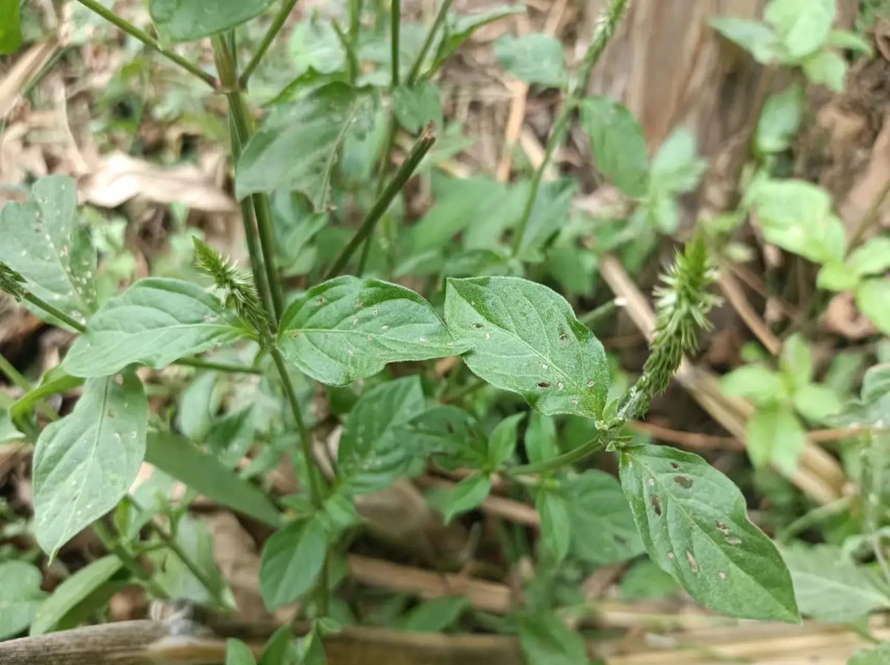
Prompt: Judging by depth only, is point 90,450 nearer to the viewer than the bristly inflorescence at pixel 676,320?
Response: no

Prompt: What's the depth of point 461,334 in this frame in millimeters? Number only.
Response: 256

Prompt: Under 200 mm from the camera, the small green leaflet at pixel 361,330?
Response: no

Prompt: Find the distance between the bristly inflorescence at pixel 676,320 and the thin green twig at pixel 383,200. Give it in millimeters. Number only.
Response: 133

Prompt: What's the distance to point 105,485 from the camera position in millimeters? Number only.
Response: 278

